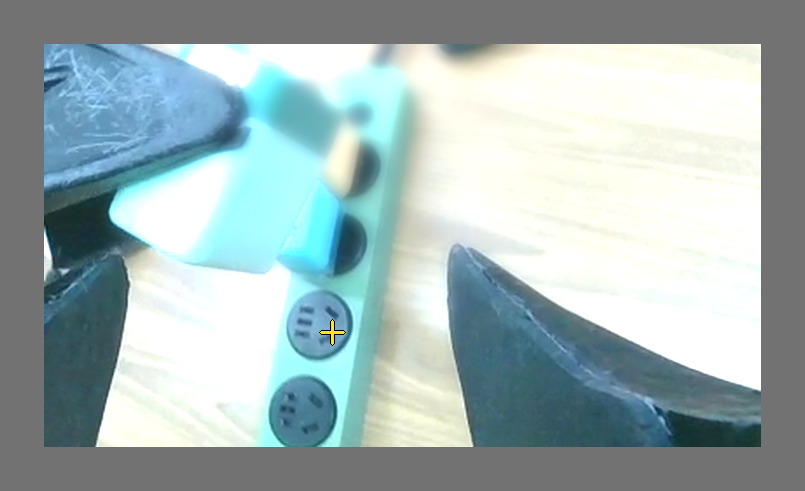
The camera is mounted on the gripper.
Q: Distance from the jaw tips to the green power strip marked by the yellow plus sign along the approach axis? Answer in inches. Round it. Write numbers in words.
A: three inches
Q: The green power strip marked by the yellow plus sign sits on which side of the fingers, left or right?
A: right
